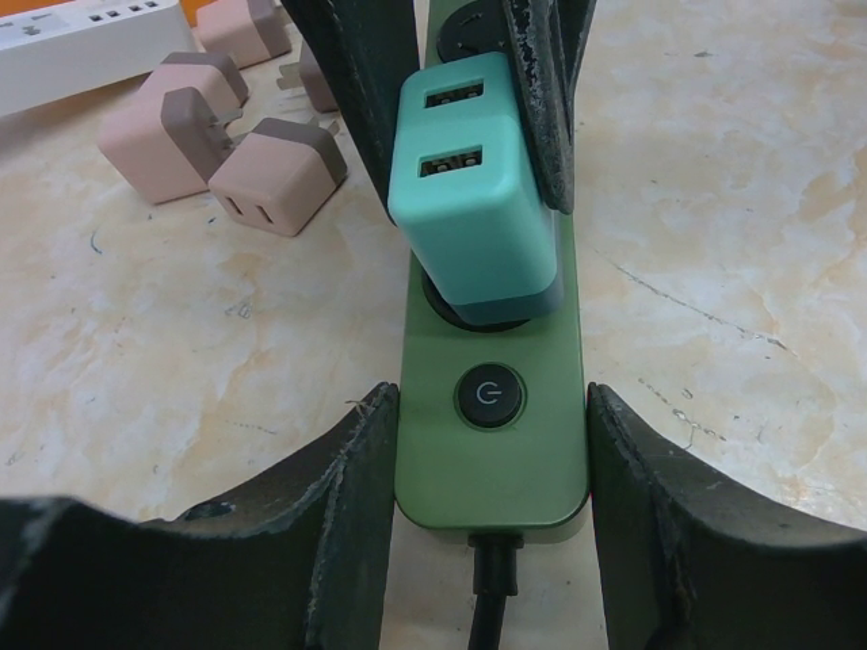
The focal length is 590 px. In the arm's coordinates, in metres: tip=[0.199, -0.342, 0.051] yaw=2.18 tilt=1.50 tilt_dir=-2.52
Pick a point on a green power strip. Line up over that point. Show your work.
Green power strip: at (487, 480)
Going straight down, the gripper lands at: (494, 400)
Gap right in the image ≈ -0.001 m
Gap up in the image ≈ -0.022 m
Image right, in the arm's axes = (cos(yaw), sin(yaw)) = (cos(2.18), sin(2.18)) = (-0.572, 0.820)
Image up, in the arm's axes = (-sin(yaw), cos(yaw)) = (-0.820, -0.572)
Move = gap right × image right + gap up × image up = -0.001 × (-0.572, 0.820) + (-0.022) × (-0.820, -0.572) = (0.019, 0.012) m
New position = tip + move = (0.199, -0.342) + (0.019, 0.012) = (0.218, -0.330) m
Length of the move = √(0.019² + 0.012²) = 0.022 m
Lined up before the move (within 0.02 m)? 0.022 ≥ 0.02, so no
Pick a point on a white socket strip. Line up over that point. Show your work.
White socket strip: at (16, 61)
Going straight down, the gripper lands at: (494, 400)
Gap right in the image ≈ -0.254 m
Gap up in the image ≈ 0.218 m
Image right, in the arm's axes = (cos(yaw), sin(yaw)) = (cos(2.18), sin(2.18)) = (-0.572, 0.820)
Image up, in the arm's axes = (-sin(yaw), cos(yaw)) = (-0.820, -0.572)
Move = gap right × image right + gap up × image up = -0.254 × (-0.572, 0.820) + 0.218 × (-0.820, -0.572) = (-0.033, -0.333) m
New position = tip + move = (0.199, -0.342) + (-0.033, -0.333) = (0.166, -0.675) m
Length of the move = √((-0.033)² + (-0.333)²) = 0.335 m
Lined up before the move (within 0.02 m)? 0.335 ≥ 0.02, so no
